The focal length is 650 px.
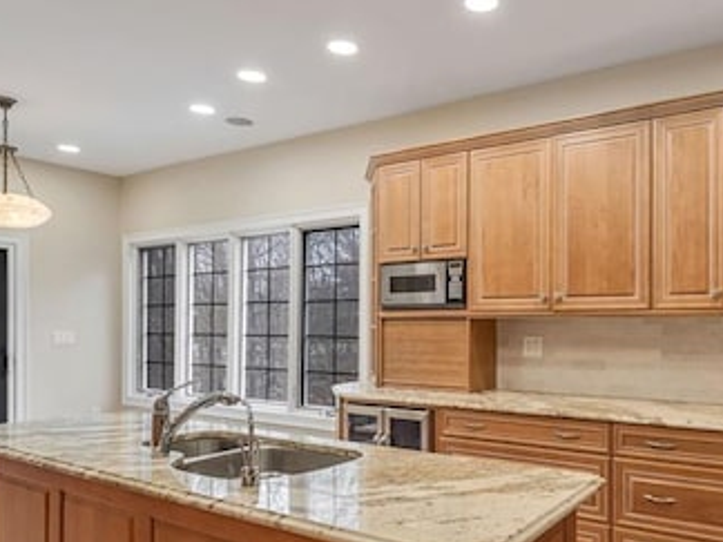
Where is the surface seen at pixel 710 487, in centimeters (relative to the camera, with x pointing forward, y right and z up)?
(251, 149, -92)

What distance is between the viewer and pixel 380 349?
4135mm

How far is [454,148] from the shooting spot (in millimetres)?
3814

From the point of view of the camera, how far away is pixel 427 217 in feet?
12.8

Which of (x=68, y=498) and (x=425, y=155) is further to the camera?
(x=425, y=155)

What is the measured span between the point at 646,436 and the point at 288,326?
3219 millimetres

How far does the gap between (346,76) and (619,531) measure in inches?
114

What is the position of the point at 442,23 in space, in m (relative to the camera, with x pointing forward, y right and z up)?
(3.16, 0.42, 1.20)

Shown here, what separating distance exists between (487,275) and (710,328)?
4.05 ft

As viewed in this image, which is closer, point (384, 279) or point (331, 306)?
point (384, 279)

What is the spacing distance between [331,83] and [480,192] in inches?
46.0

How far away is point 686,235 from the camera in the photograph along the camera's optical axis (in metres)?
2.89

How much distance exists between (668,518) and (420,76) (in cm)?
275

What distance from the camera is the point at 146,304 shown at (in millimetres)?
6786

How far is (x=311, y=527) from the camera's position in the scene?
1451 millimetres

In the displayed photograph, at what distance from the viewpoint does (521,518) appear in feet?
4.62

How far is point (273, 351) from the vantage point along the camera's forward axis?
18.2ft

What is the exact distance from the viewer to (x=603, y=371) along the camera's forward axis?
346 centimetres

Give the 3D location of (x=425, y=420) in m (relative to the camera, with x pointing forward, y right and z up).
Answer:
(3.49, 0.36, -0.82)

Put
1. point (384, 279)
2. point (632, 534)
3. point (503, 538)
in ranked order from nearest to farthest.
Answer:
point (503, 538) → point (632, 534) → point (384, 279)

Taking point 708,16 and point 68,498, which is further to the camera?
point 708,16

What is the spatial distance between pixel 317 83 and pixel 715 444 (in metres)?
3.01

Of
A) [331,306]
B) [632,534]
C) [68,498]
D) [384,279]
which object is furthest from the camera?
[331,306]
